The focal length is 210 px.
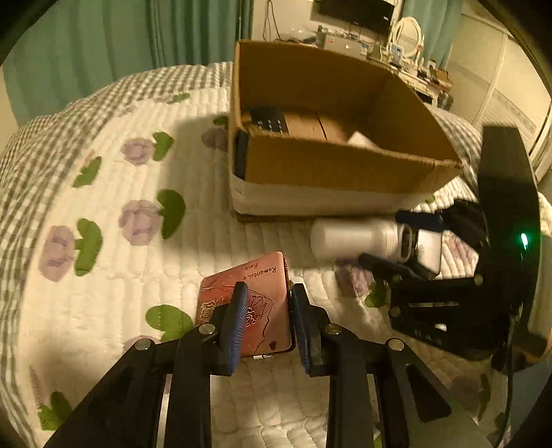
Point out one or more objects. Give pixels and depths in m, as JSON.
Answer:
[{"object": "cardboard box", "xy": [331, 169], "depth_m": 0.126}, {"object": "pink case", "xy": [262, 276], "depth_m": 0.122}, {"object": "quilted bed", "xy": [114, 193], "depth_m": 0.161}]

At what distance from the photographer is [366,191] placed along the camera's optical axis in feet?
0.500

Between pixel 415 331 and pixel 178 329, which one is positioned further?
pixel 178 329

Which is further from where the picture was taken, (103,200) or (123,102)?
(123,102)

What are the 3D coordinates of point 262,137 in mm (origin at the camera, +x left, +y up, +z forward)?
(3, 50, 101)

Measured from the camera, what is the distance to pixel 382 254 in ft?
0.561

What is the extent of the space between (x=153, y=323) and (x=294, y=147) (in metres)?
0.143

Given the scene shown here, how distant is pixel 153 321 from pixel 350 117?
14.28 inches

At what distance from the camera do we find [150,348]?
62mm

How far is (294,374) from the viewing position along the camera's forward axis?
0.414ft

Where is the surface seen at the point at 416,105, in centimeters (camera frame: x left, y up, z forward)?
(-18.2, 16.0, 17.5)

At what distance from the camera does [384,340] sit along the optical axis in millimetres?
148

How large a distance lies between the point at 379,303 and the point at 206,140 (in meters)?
0.256

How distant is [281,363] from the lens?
12.9 cm

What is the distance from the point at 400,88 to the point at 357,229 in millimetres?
218

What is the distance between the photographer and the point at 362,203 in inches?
6.68

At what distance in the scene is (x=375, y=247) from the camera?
173 mm

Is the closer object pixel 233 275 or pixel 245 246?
pixel 233 275
